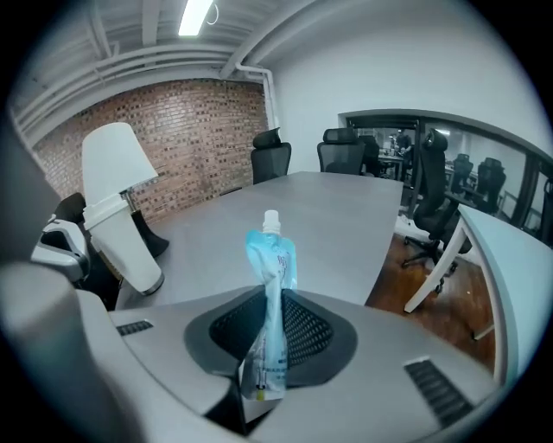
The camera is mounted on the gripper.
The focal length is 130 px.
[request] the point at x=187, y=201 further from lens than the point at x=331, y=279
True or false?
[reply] True
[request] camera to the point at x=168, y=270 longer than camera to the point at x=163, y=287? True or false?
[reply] True
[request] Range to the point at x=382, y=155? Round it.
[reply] 131 cm
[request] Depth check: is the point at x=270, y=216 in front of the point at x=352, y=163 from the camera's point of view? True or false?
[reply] True
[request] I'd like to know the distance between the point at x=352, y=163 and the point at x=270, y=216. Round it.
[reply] 146 cm
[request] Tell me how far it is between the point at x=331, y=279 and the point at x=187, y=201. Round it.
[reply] 204 cm
